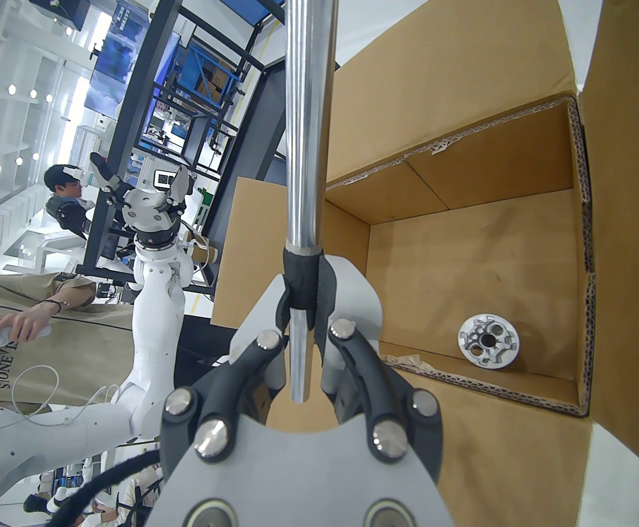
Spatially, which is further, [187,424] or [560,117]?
[560,117]

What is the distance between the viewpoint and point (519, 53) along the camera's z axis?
0.16 m

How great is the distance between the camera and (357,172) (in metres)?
0.32

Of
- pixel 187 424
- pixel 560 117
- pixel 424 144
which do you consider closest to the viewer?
pixel 187 424

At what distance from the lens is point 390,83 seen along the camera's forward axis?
0.26 meters

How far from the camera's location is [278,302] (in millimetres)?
111

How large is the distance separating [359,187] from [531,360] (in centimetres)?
29.7

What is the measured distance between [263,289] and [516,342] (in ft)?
1.04

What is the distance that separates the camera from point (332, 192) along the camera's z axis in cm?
37.9

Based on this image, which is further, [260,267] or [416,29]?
[260,267]

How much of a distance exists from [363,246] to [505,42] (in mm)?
339

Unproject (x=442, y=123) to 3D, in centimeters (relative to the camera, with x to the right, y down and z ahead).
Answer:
(13.1, -14.1, 23.1)

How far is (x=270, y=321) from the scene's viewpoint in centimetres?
10.1

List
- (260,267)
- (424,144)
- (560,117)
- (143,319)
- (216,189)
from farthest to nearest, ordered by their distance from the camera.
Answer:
(216,189) > (143,319) > (260,267) > (424,144) > (560,117)

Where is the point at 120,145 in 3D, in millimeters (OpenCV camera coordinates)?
(-444, -280, 547)

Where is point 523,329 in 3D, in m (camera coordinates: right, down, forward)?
(0.252, 0.076, 0.275)

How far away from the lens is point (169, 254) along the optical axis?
0.53m

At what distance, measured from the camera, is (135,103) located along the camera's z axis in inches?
20.84

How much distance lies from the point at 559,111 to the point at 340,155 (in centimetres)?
22.8

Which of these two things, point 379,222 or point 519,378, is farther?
point 379,222

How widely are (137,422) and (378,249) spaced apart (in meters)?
0.60

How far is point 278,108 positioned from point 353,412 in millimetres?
834

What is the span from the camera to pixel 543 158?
228mm
